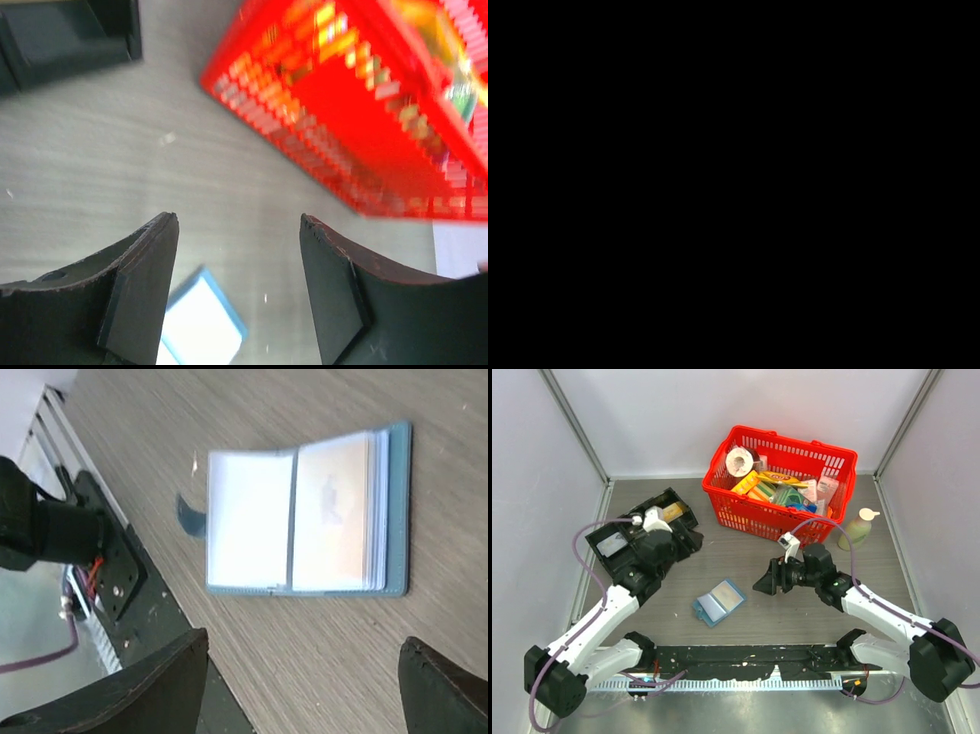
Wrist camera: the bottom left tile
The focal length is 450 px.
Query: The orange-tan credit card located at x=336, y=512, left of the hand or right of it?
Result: right
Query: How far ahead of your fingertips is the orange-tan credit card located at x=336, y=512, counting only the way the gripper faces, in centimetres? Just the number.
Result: 13.2
